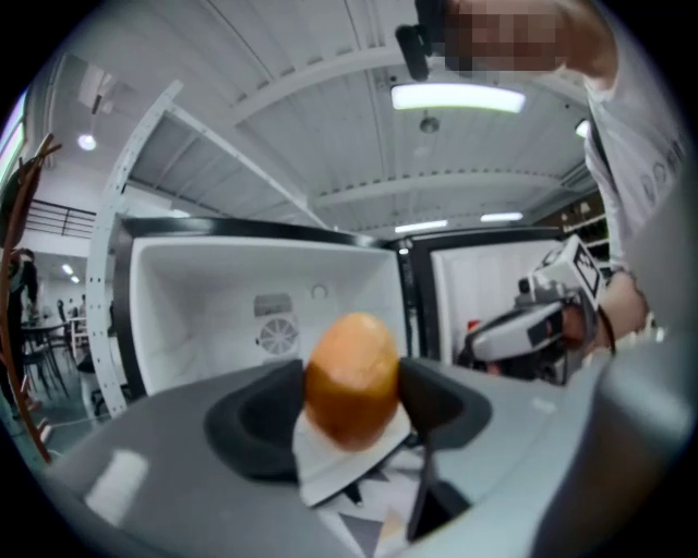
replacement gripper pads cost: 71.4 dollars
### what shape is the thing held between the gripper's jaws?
it's a rounded, egg-like oval.

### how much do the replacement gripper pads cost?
71.4 dollars

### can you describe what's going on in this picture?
a gripper is holding an orange-coloured, fruit-like object in front of an open white compartment with a dark frame and a fan-like vent at the back. on the right, someone in a white top is holding another device. it's all inside a big room with a white ceiling and long bright lights.

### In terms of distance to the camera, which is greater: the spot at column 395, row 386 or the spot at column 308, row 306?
the spot at column 308, row 306

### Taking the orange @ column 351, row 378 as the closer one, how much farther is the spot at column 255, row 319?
24.4cm

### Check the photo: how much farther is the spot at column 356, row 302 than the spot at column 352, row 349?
30.7cm

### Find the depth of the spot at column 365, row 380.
7.7cm

